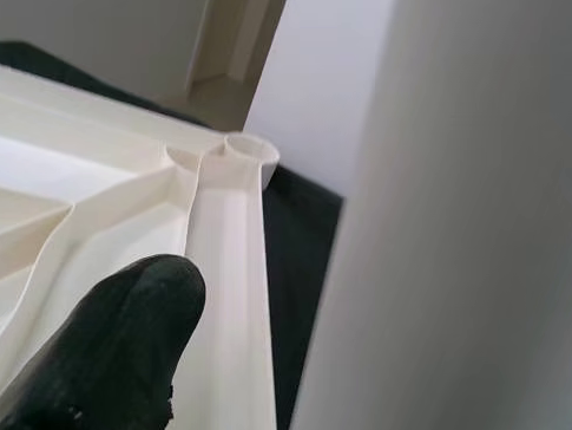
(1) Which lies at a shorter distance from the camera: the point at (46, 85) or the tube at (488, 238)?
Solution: tube at (488, 238)
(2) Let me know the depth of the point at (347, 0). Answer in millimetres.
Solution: 415
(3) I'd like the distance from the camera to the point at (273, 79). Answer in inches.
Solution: 18.2
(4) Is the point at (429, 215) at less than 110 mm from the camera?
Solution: yes
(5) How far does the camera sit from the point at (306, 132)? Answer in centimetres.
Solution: 47.0
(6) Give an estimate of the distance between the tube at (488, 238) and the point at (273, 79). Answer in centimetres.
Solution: 42.1
